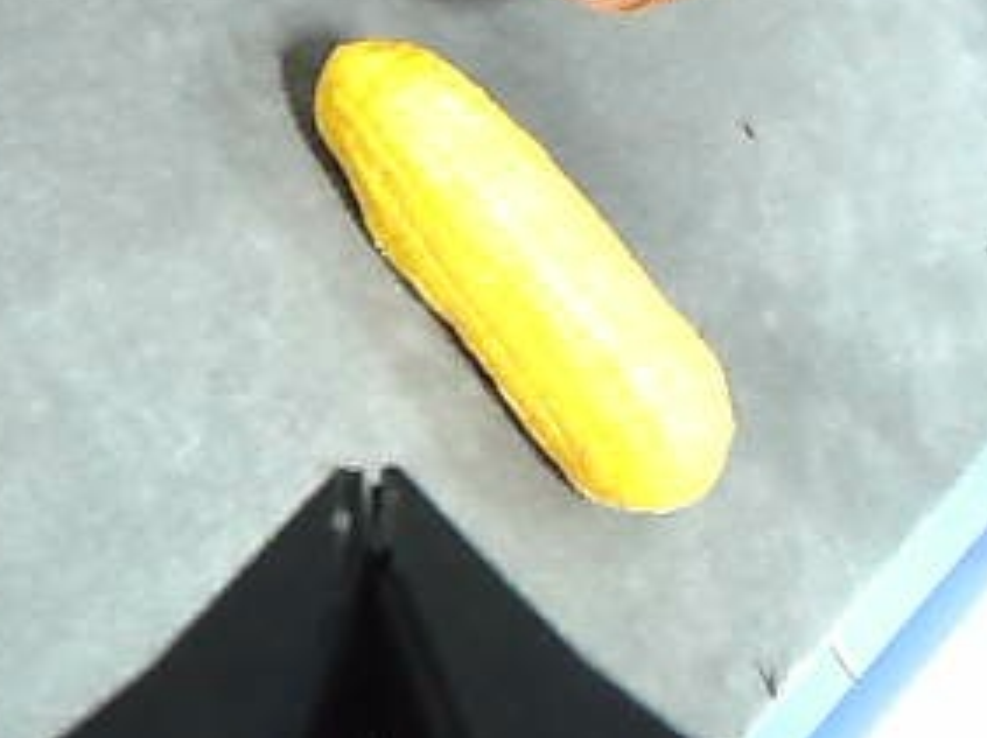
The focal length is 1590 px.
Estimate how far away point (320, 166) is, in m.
0.37
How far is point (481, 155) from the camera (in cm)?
35.1
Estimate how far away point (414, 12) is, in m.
0.40
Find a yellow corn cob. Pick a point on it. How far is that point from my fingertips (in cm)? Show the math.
Where the fingertips would meet: pixel (364, 522), depth: about 13.3 cm
Yellow corn cob: pixel (474, 215), depth: about 34.9 cm
Ahead = object depth - fingertip depth = 34.9 - 13.3 = 21.6 cm
Right of the fingertips: about 2.4 cm
Down from the fingertips: about -2.4 cm
Straight-line distance = sqrt(ahead^2 + right^2 + down^2) = sqrt(21.6^2 + 2.4^2 + (-2.4)^2) = 21.9 cm
